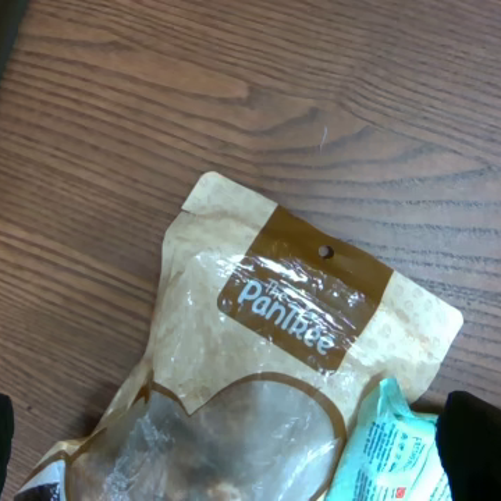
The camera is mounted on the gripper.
delta to the teal packet (gripper frame)	right: 7.8 cm, then down: 10.7 cm, then forward: 7.0 cm
the tan Panitee pouch sideways correction	right: 3.6 cm
the tan Panitee pouch depth along approach from the fingertips	11.4 cm
